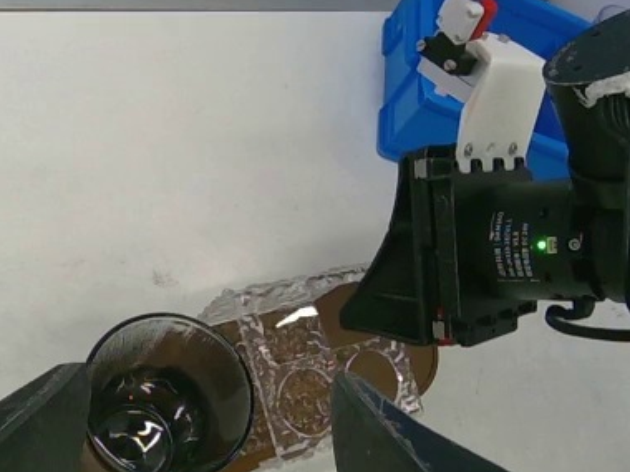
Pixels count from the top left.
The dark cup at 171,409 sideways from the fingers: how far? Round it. 3 cm left, more or less.
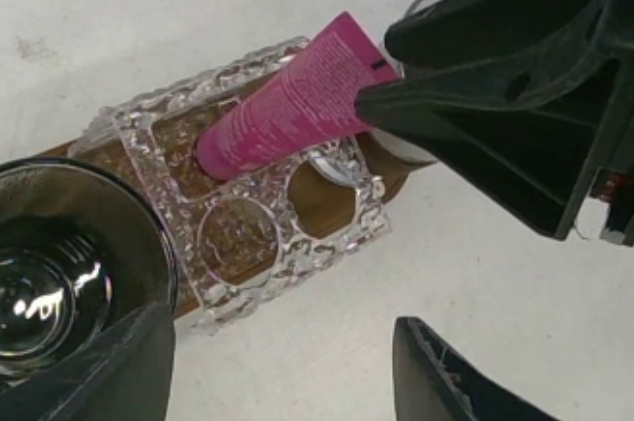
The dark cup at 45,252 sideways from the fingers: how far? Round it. 10 cm left, more or less.
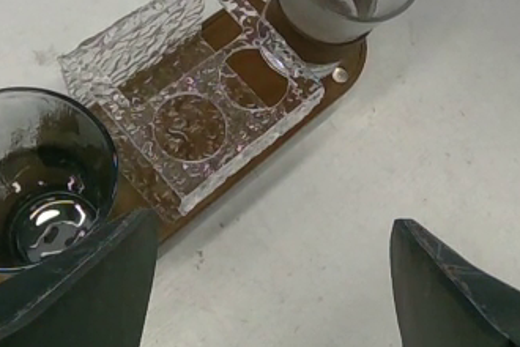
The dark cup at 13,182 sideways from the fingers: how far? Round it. 14 cm left, more or less.
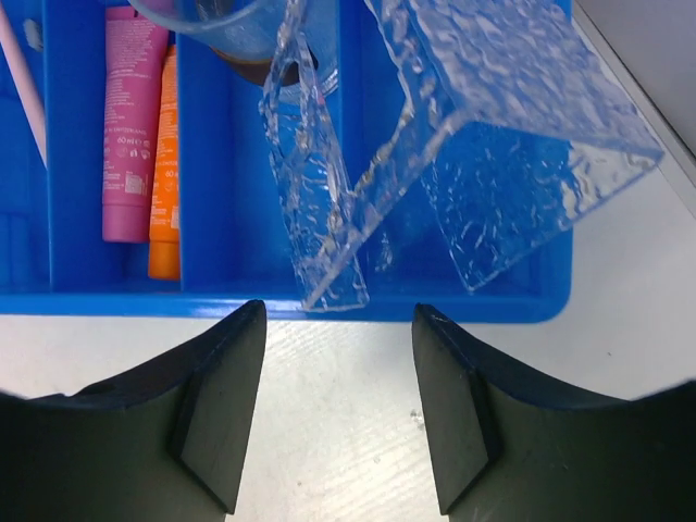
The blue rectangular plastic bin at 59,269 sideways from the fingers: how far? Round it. 16 cm left, more or less.
